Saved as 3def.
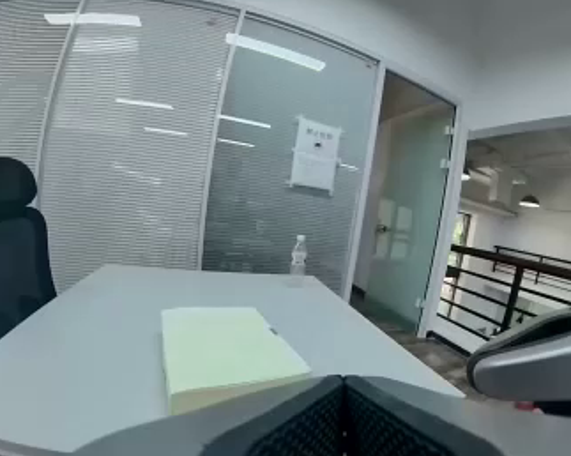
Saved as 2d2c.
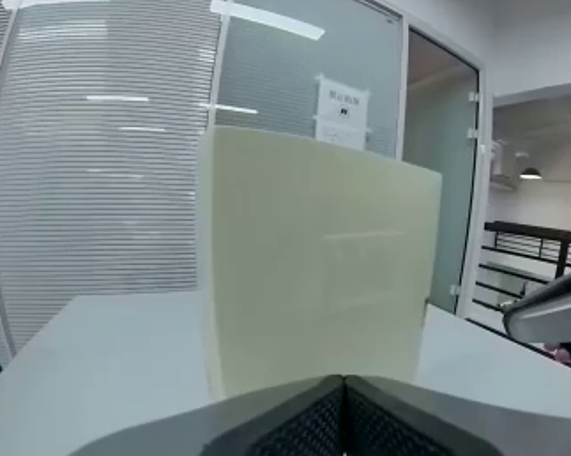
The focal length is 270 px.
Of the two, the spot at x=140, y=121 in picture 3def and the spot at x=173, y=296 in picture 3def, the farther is the spot at x=140, y=121 in picture 3def.
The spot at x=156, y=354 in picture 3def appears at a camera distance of 1.7 feet.
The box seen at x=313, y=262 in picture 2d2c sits 0.6 feet from the camera.
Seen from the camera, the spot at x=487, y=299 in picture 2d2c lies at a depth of 6.6 feet.
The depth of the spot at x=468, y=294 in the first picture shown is 7.2 feet.
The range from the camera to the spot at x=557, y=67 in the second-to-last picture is 4.2 feet.
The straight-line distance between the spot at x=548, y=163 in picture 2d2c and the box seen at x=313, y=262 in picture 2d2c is 12.0 feet.
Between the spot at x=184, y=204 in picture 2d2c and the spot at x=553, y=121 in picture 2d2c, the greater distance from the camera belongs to the spot at x=553, y=121 in picture 2d2c.
